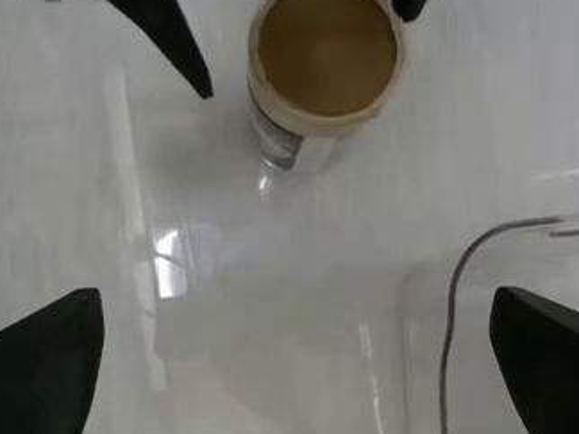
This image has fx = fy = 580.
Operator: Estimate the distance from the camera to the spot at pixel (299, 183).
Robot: ~0.319 m
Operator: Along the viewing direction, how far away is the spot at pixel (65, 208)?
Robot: ~0.308 m
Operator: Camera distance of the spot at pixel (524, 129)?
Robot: ~0.333 m
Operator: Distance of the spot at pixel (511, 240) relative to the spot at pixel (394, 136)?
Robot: ~0.086 m
